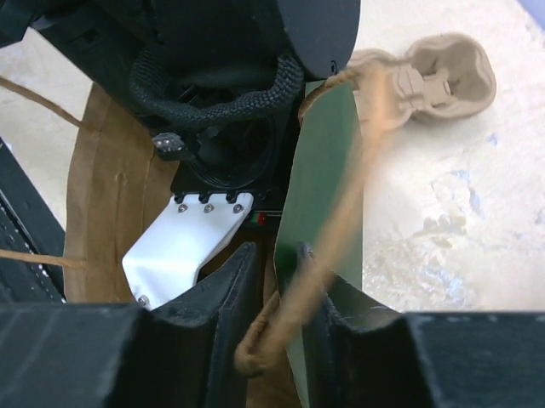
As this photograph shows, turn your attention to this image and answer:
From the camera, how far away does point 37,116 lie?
1.367 ft

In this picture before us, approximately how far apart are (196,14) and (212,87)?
2.7cm

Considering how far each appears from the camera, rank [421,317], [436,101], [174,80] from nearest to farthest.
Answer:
[421,317], [174,80], [436,101]

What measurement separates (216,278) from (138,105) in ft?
0.289

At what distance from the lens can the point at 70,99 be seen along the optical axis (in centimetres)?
42.3

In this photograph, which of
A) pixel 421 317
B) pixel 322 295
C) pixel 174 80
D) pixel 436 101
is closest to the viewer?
pixel 421 317

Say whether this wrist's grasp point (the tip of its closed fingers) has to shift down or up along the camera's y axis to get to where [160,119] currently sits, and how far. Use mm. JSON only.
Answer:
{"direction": "up", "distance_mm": 59}

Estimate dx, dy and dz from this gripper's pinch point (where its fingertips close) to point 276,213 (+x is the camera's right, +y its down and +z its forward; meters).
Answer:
(0.000, -0.015, 0.037)

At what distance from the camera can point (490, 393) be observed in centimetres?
2.9

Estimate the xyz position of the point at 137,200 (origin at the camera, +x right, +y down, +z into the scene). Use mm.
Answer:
(-93, -6, 219)

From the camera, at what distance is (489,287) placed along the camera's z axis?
42.4 centimetres

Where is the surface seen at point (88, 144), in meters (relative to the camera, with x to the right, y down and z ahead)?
(-0.109, -0.037, 0.190)

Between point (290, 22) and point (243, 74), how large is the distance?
22 millimetres

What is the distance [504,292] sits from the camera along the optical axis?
42.5 cm

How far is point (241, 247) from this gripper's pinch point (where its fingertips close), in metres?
0.020

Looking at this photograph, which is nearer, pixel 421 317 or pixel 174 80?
pixel 421 317

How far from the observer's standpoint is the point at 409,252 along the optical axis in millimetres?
424

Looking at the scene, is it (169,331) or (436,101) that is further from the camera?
(436,101)

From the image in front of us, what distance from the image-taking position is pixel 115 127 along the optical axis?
19.8 cm

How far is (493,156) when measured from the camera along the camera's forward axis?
45.1 cm

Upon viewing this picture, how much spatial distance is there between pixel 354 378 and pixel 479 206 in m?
0.460

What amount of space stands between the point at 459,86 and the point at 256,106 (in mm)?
418

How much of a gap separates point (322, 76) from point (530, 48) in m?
0.546

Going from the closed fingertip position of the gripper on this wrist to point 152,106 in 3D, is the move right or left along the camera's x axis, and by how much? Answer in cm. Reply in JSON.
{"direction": "left", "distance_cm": 4.9}

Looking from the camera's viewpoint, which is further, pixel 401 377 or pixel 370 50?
pixel 370 50

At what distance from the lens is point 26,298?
382 mm

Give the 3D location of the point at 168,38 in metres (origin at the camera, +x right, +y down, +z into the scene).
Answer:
(-0.035, -0.053, 0.103)
